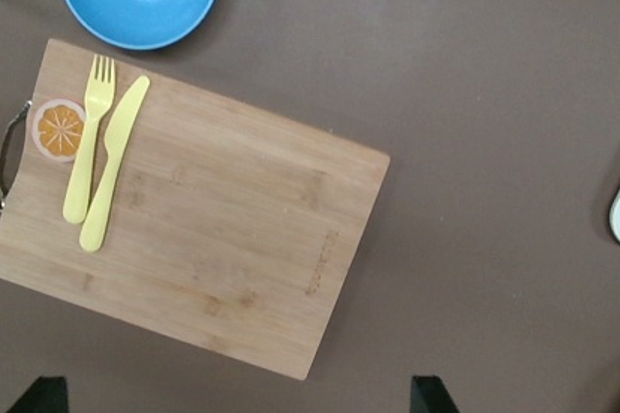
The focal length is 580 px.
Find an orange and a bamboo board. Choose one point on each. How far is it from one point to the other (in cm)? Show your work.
Orange: at (57, 121), depth ≈ 53.6 cm
Bamboo board: at (244, 204), depth ≈ 54.6 cm
Difference across the image ≈ 18.9 cm
Depth difference = 54.6 − 53.6 = 1.0 cm
Distance = √(difference across the image² + depth difference²) = √(18.9² + 1.0²) = 18.9 cm
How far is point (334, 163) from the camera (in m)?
0.538
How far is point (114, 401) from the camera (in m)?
0.594
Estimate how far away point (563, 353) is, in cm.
57.3
